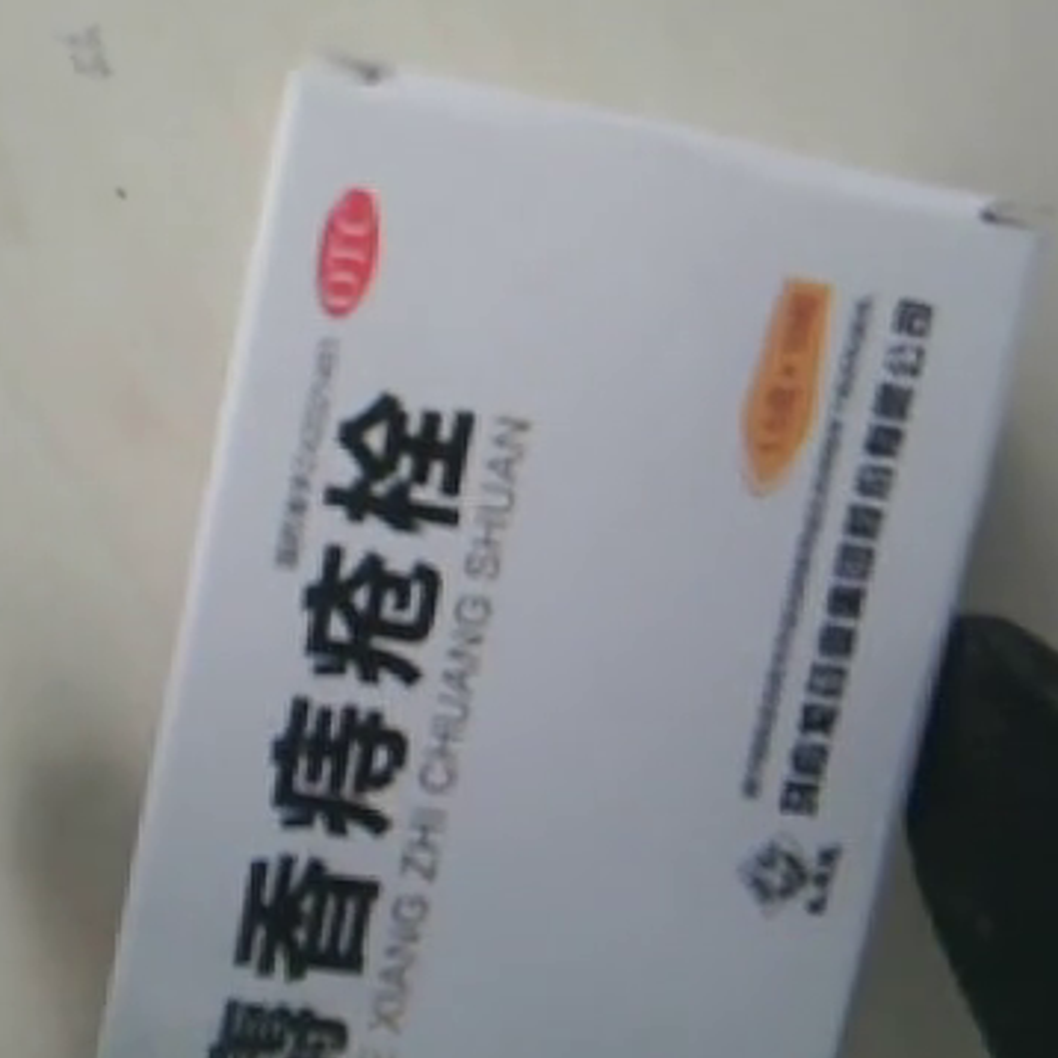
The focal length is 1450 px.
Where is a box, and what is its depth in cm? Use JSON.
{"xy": [613, 412], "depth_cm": 10.6}
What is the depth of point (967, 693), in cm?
11.0
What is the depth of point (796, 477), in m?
0.109
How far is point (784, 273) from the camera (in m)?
0.107
